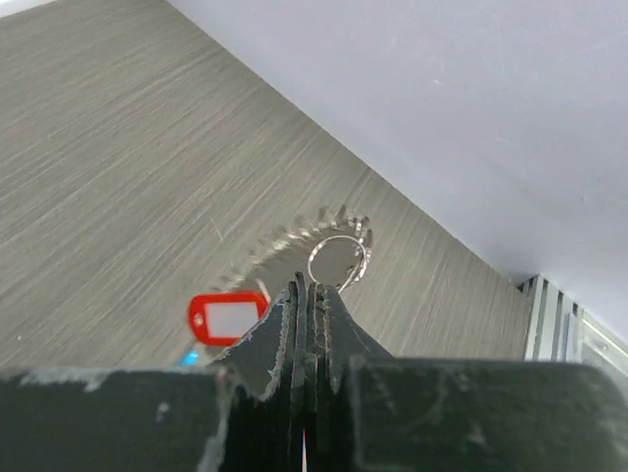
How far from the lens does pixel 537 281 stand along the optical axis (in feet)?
2.177

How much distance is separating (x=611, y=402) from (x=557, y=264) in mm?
677

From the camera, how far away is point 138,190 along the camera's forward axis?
45.2 cm

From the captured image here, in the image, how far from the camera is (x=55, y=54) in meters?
0.496

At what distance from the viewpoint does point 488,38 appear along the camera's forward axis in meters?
0.490

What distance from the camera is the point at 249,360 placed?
0.268ft

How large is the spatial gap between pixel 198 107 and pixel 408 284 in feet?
1.097

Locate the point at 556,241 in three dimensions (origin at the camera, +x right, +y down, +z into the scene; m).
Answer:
(0.329, 0.007, 0.607)

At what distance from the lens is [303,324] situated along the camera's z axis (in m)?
0.105

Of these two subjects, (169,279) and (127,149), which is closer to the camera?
(169,279)

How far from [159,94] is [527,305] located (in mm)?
558

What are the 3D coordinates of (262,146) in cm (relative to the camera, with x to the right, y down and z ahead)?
(-6.4, -11.1, 56.3)

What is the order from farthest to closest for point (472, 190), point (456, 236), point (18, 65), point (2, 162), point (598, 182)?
point (456, 236)
point (472, 190)
point (598, 182)
point (18, 65)
point (2, 162)

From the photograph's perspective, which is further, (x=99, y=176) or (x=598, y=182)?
(x=598, y=182)

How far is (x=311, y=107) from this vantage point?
643 mm

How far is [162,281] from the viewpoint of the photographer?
0.413 metres

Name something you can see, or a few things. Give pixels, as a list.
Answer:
- red-headed key (226,316)

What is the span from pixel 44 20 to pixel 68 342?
38.4cm
